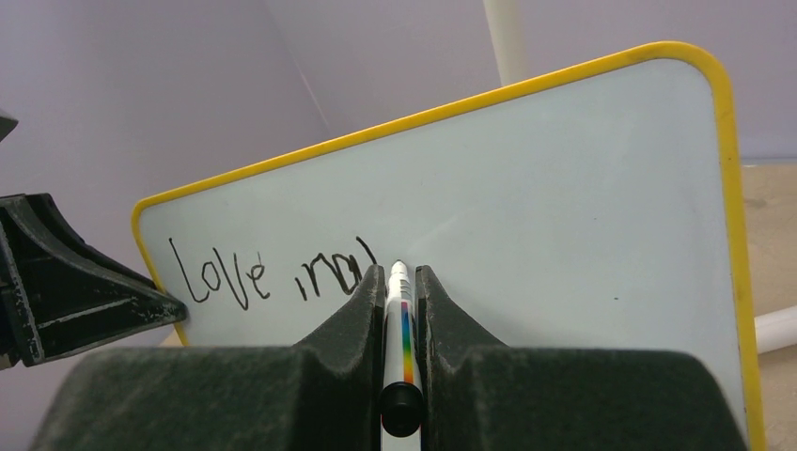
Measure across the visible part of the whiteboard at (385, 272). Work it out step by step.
Real size ≈ 33.1 cm
Edge pixels: (169, 292), (745, 240)
Size in pixels = √((745 − 169)² + (292 − 240)²) = 578 px
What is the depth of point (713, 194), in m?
0.158
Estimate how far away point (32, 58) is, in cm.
51.8
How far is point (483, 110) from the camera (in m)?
0.182
